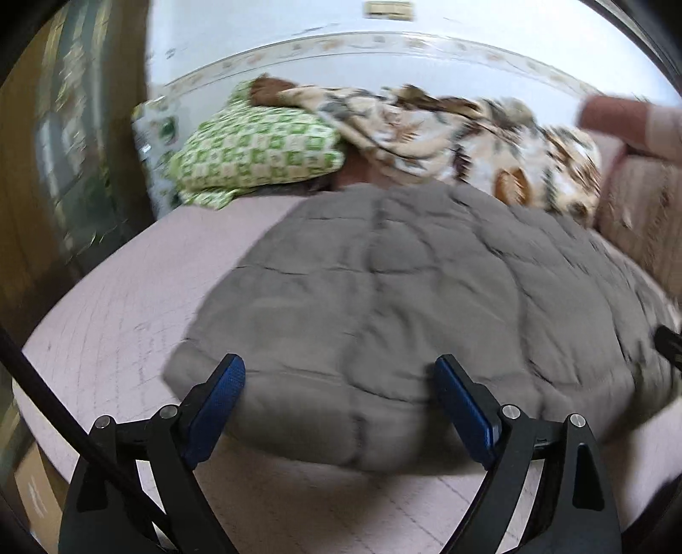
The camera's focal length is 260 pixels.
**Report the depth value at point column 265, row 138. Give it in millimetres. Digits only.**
538

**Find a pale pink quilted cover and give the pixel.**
column 128, row 307

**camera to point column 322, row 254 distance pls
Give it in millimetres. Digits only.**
205

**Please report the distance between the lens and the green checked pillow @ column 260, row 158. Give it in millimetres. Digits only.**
560

